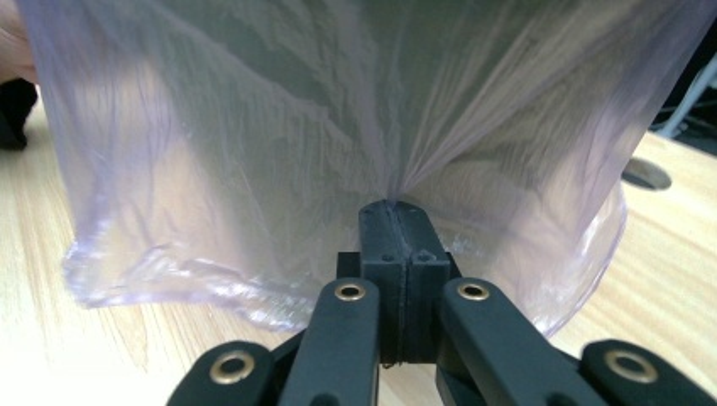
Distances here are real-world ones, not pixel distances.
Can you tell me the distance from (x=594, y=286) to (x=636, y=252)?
53mm

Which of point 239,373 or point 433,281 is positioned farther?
point 433,281

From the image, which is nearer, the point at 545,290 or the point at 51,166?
the point at 545,290

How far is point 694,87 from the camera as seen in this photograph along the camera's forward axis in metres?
1.443

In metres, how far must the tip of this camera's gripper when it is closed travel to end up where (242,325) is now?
0.134

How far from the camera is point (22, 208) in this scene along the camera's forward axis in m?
0.268

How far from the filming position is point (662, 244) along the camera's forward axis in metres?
0.262

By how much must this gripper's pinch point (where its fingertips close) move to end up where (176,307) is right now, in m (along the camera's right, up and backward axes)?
(-0.114, -0.054, -0.101)

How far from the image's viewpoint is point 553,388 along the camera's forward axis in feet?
0.159

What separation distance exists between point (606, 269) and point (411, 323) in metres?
0.225

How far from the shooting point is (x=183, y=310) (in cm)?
21.1

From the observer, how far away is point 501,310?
0.215 feet

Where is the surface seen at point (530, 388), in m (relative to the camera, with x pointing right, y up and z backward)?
(0.023, -0.025, -0.049)

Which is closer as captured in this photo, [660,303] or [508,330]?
[508,330]

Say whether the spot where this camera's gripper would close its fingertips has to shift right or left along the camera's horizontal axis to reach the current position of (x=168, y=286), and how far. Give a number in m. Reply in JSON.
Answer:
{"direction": "left", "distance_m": 0.120}

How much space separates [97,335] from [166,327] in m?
0.036

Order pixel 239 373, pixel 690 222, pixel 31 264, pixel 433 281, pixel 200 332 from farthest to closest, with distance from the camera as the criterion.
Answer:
pixel 690 222 > pixel 31 264 > pixel 200 332 > pixel 433 281 > pixel 239 373

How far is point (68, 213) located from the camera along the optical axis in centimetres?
26.6

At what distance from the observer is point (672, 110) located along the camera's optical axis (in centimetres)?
158.2

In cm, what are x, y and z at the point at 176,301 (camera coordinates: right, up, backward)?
(-10.6, -5.8, -21.5)

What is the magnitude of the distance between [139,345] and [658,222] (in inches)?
14.25

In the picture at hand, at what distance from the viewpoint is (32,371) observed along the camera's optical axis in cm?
18.4

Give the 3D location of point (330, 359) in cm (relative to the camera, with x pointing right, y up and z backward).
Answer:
(-0.4, -2.3, -5.4)

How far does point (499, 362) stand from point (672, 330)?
0.765 feet

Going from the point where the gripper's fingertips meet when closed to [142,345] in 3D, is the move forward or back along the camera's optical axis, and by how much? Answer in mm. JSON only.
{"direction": "forward", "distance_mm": 83}

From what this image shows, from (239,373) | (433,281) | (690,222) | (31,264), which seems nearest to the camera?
(239,373)

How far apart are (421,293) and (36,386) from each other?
20.9 centimetres
